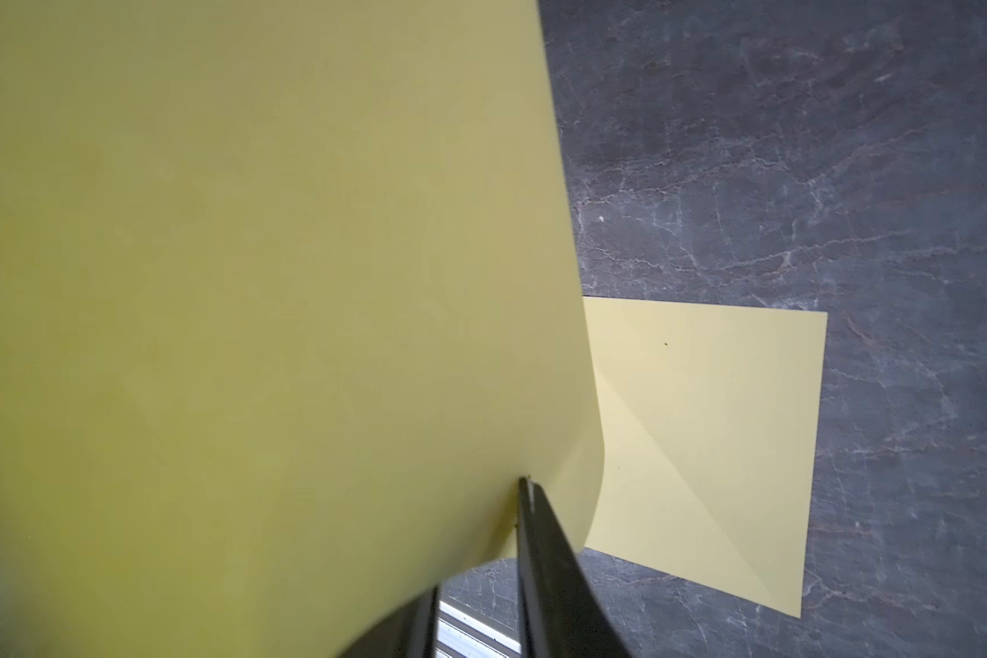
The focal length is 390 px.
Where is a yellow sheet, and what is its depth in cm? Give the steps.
Pixel: (709, 377)
Edges: (687, 578), (705, 305)
Size in pixels = sqrt((705 - 687)^2 + (578 - 305)^2) = 274 px
Actual size ≈ 19.0 cm
Distance from the camera = focal length * actual size / size in pixels = 390 * 19.0 / 274 = 27.0 cm
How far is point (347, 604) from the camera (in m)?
0.084
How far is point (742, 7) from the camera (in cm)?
26.2
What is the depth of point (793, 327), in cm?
25.6
